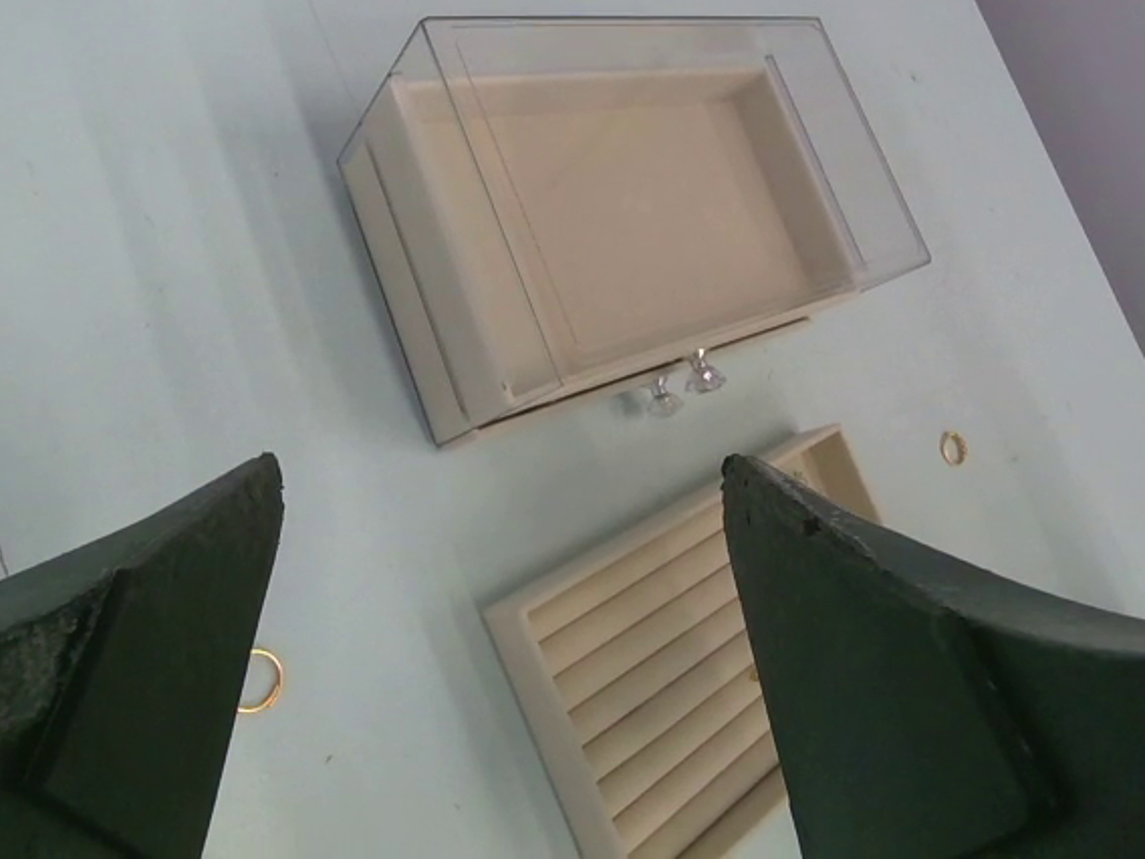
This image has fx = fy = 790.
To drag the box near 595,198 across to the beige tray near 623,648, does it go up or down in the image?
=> down
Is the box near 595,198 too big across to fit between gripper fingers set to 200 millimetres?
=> nope
